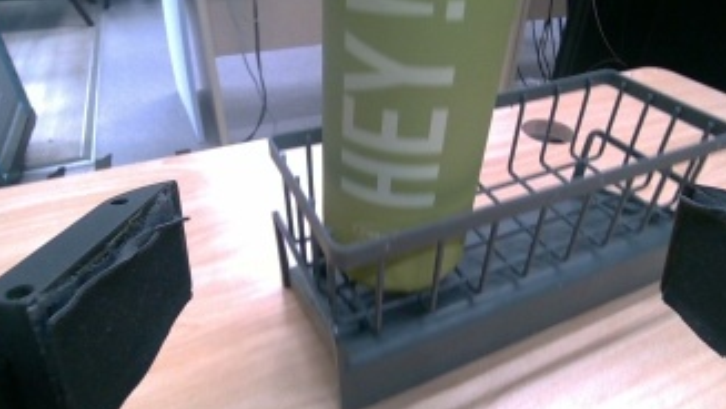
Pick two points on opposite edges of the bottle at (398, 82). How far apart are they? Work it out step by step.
Real size ≈ 6.3 cm
Opposite edges: (325, 81), (498, 84)
Size in the image = √((498 - 325)² + (84 - 81)²) = 173 px
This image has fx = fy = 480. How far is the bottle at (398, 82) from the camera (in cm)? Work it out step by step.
Distance = focal length · real size / size in the image = 480 · 6.3 / 173 = 17.5 cm
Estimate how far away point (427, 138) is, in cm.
17.2
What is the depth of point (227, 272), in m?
0.300
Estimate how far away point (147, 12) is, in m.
3.021
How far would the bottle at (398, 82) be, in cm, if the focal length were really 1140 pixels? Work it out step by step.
Distance = focal length · real size / size in the image = 1140 · 6.3 / 173 = 41.5 cm
